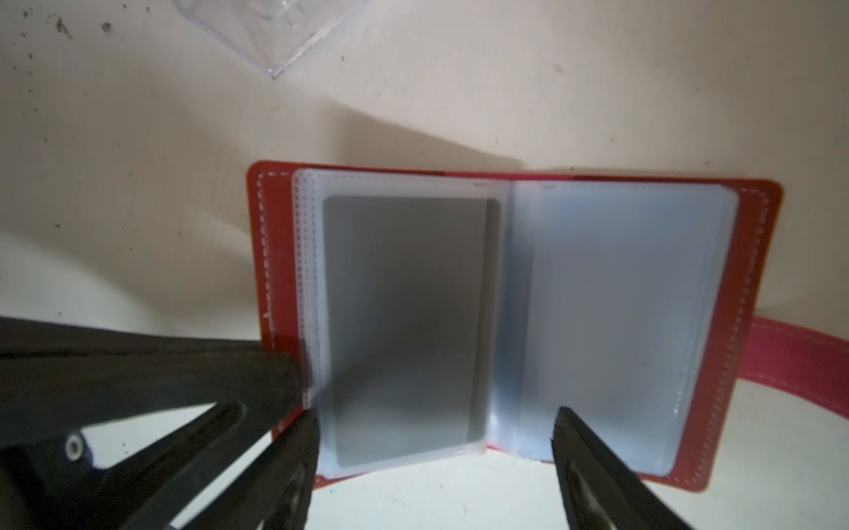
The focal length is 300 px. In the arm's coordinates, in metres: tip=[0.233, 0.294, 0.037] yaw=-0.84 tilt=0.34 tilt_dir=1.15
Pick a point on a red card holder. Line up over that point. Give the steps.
Red card holder: at (753, 256)
Spot straight below the gripper: (437, 405)
Error right in the image ≈ 0.098 m
Error up in the image ≈ 0.051 m
Image right, in the arm's axes = (cos(yaw), sin(yaw)) = (cos(-0.84), sin(-0.84)) = (0.667, -0.745)
Image up, in the arm's axes = (-sin(yaw), cos(yaw)) = (0.745, 0.667)
Move = error right · image right + error up · image up = 0.098 · (0.667, -0.745) + 0.051 · (0.745, 0.667) = (0.103, -0.039) m
Target = tip + move = (0.233, 0.294) + (0.103, -0.039) = (0.336, 0.255) m
Length of the move = √(0.103² + (-0.039)²) = 0.110 m
Lined up already (within 0.02 m)? 0.110 ≥ 0.02, so no
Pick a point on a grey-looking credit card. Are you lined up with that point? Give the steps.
Grey-looking credit card: at (403, 320)
Spot straight below the gripper: (437, 405)
Error right in the image ≈ -0.011 m
Error up in the image ≈ 0.031 m
Image right, in the arm's axes = (cos(yaw), sin(yaw)) = (cos(-0.84), sin(-0.84)) = (0.667, -0.745)
Image up, in the arm's axes = (-sin(yaw), cos(yaw)) = (0.745, 0.667)
Move = error right · image right + error up · image up = -0.011 · (0.667, -0.745) + 0.031 · (0.745, 0.667) = (0.016, 0.029) m
Target = tip + move = (0.233, 0.294) + (0.016, 0.029) = (0.249, 0.323) m
Length of the move = √(0.016² + 0.029²) = 0.033 m
Lined up (within 0.02 m)? 0.033 ≥ 0.02, so no
